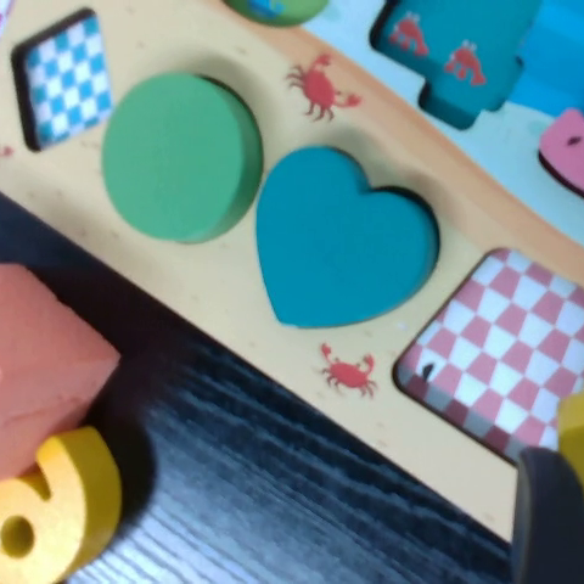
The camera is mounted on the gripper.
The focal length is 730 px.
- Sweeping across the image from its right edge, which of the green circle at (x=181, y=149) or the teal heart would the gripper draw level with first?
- The teal heart.
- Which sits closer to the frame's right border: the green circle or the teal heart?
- The teal heart.
